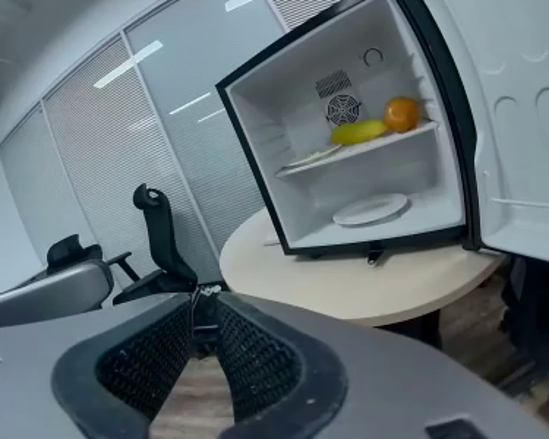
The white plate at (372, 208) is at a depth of 548 mm.
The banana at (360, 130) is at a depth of 487 mm.
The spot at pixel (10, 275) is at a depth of 1331 mm.
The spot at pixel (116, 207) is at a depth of 1529 mm.
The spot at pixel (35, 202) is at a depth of 1484 mm.
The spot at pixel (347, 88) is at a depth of 530 mm.
